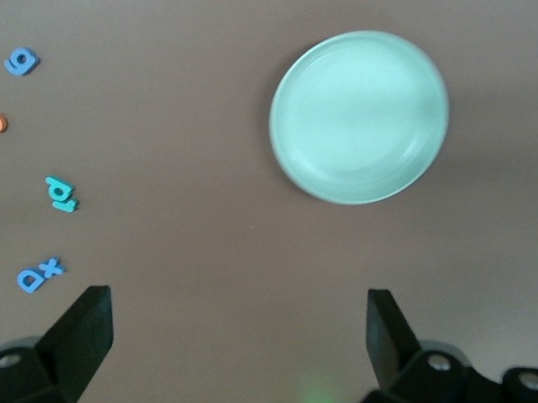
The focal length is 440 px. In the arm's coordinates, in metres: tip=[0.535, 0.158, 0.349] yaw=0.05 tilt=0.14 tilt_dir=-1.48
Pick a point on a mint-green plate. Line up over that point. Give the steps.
Mint-green plate: at (361, 110)
Spot straight below the gripper: (258, 114)
Error right in the picture: about 0.119 m
Error up in the picture: about 0.004 m
Picture right, in the arm's axes = (cos(yaw), sin(yaw)) = (cos(0.05), sin(0.05)) = (0.999, 0.050)
Picture up, in the arm's axes = (-sin(yaw), cos(yaw)) = (-0.050, 0.999)
Move = error right * picture right + error up * picture up = 0.119 * (0.999, 0.050) + 0.004 * (-0.050, 0.999) = (0.119, 0.010) m
Target = tip + move = (0.535, 0.158) + (0.119, 0.010) = (0.654, 0.168) m
Distance to move = sqrt(0.119^2 + 0.010^2) = 0.119 m
Already lined up (within 0.02 m)? 0.119 >= 0.02, so no
